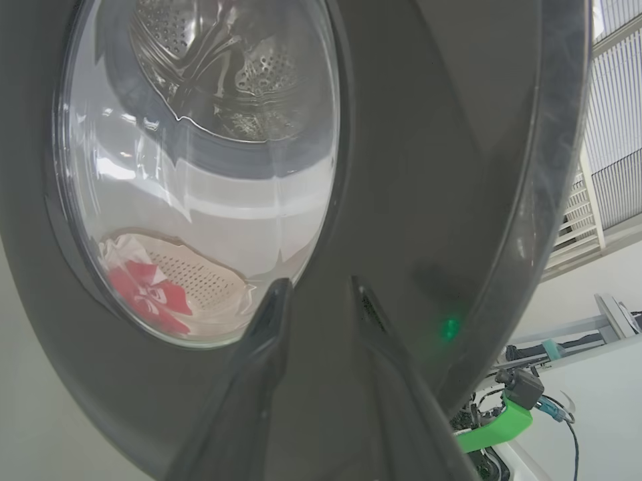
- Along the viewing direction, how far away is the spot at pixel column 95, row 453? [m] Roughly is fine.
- 0.50 meters or so.
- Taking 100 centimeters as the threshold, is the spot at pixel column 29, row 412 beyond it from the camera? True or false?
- False.
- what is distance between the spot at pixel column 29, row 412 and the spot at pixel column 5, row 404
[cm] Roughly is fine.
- Looks like 4 centimeters.
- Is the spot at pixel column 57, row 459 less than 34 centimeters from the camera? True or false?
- False.
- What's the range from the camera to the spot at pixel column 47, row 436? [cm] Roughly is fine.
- About 47 centimeters.
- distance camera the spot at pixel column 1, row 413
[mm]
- About 445 millimeters from the camera.
